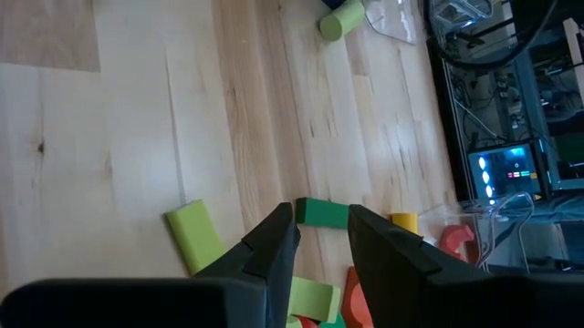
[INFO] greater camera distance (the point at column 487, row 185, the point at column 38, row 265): the point at column 487, row 185
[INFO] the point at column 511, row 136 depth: 261.3 cm
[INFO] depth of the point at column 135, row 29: 20.9 cm
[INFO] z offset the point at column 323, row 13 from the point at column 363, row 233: 26.0 cm
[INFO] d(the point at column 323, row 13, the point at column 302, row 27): 4.7 cm
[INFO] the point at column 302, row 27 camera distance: 32.1 cm
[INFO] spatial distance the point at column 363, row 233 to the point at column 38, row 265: 17.8 cm
